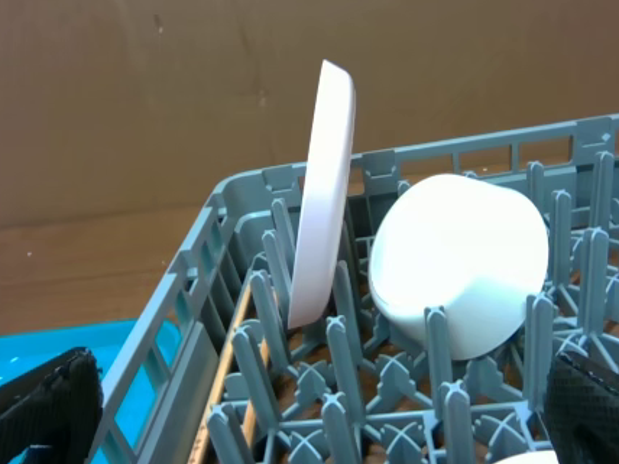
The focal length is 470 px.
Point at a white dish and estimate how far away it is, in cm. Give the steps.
Position in the image: (333, 116)
Opposite edges: (308, 322), (341, 68)
Span in the image = sqrt((341 - 308)**2 + (322 - 68)**2) = 256 px
True span ~ 15.5 cm
Distance from the camera = focal length * true span / span in the image = 470 * 15.5 / 256 = 28.5 cm
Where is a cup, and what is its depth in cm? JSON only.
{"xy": [459, 250], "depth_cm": 26.5}
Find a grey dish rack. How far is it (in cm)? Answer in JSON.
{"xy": [462, 421], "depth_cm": 20.6}
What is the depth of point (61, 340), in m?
0.42
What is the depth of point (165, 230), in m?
0.61
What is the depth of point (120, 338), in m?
0.41
